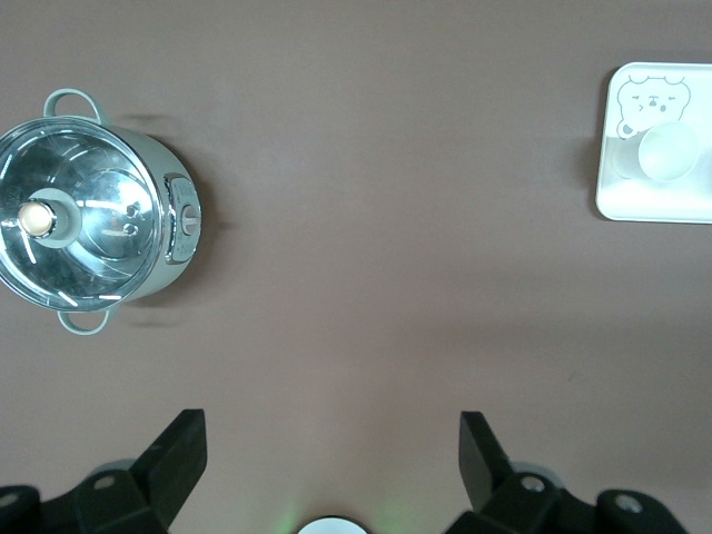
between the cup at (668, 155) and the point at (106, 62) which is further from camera The point at (106, 62).
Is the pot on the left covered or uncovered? The pot is covered with its lid.
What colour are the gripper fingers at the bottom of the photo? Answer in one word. Black
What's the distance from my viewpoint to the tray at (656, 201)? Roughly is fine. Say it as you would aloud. Sixty-three centimetres.
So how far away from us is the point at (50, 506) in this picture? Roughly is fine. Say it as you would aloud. Ten centimetres.
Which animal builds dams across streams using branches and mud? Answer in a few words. The beaver
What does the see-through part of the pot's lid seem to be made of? Clear glass
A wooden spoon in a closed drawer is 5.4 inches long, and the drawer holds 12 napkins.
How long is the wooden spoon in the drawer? 5.4 inches
